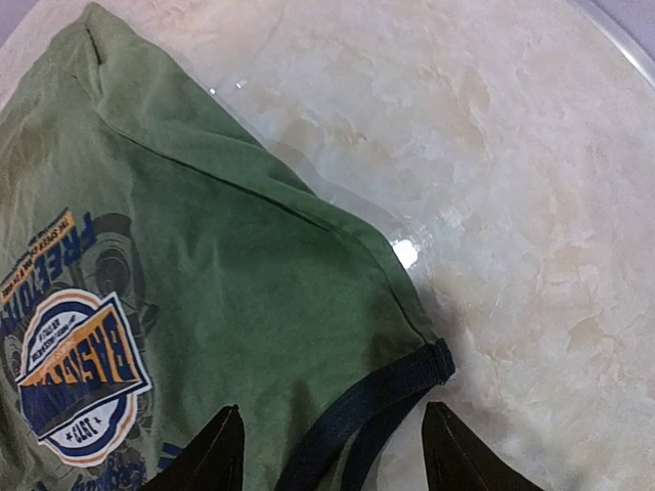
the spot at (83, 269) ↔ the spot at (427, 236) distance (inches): 8.6
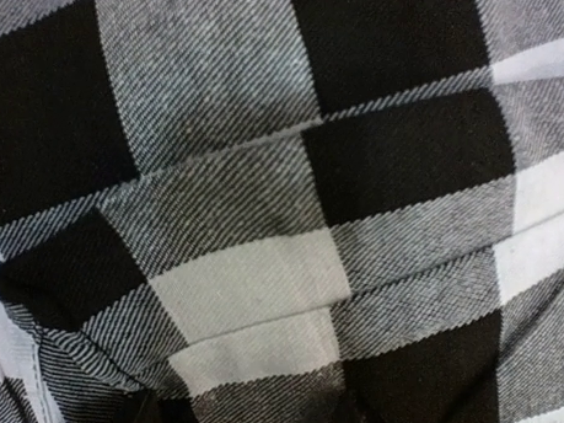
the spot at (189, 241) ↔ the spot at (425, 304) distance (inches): 2.0
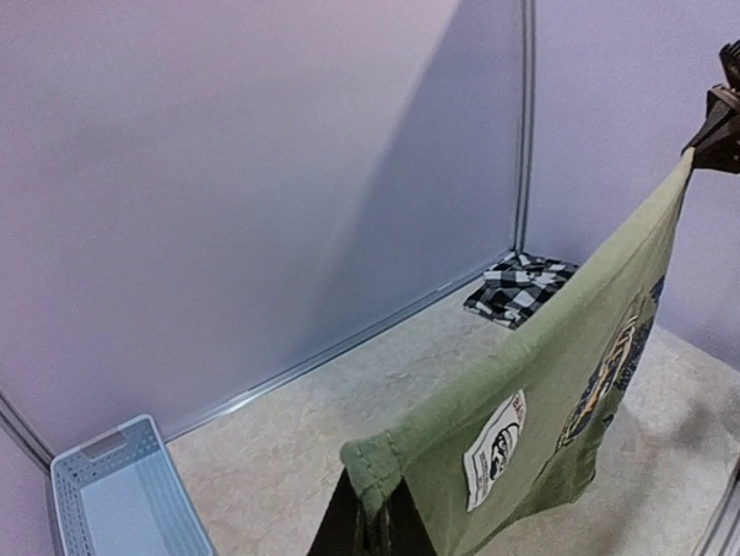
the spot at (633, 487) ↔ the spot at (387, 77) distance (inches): 30.6
